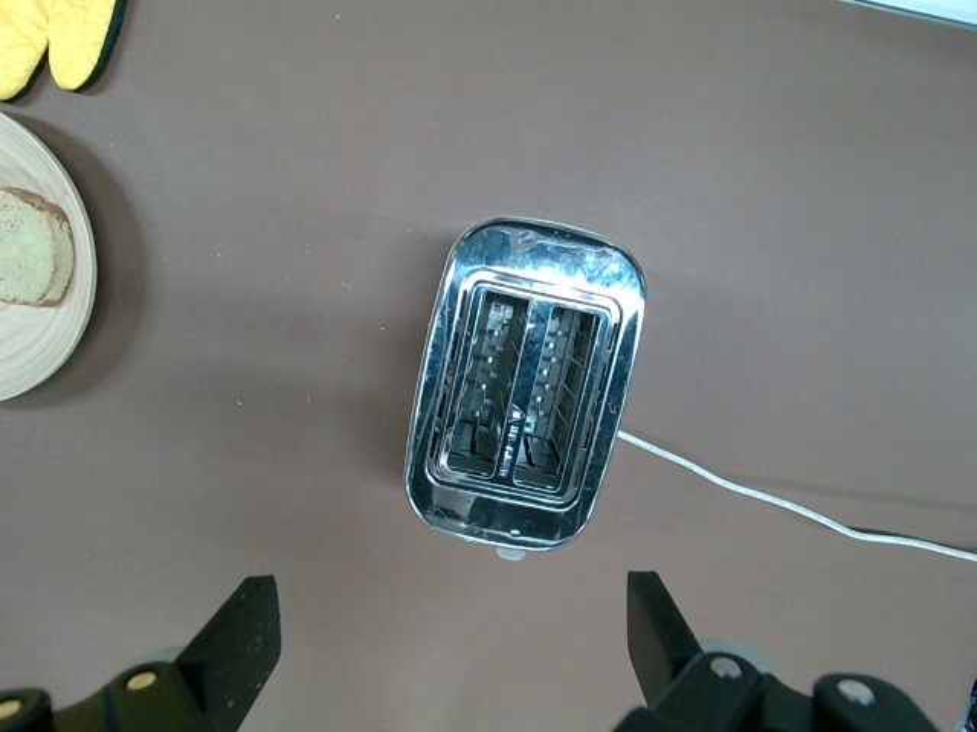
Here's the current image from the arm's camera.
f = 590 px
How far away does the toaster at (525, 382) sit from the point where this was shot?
Approx. 43.4 cm
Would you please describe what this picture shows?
A shiny two-slot toaster with a white cord sits on a grey-brown surface, with a plate of bread and a yellow oven mitt partly visible at the left and dark gripper fingers at the bottom.
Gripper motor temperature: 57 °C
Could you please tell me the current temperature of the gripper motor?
The gripper motor temperature is 57 °C.
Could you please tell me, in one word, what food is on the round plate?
Bread
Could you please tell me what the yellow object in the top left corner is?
It looks like a yellow oven mitt with dark edging.
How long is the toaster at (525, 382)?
Approx. 24.7 cm
